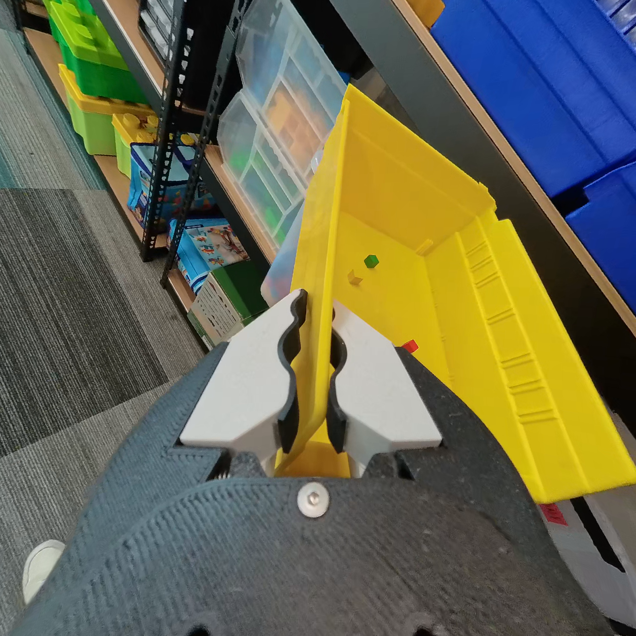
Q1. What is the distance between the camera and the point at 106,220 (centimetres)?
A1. 115.3 centimetres

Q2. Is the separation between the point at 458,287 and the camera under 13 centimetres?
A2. no

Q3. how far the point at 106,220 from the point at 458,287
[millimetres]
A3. 1424 millimetres

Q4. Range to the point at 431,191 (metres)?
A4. 0.299 metres

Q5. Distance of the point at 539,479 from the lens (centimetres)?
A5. 19.2 centimetres

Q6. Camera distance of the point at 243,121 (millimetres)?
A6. 589 millimetres

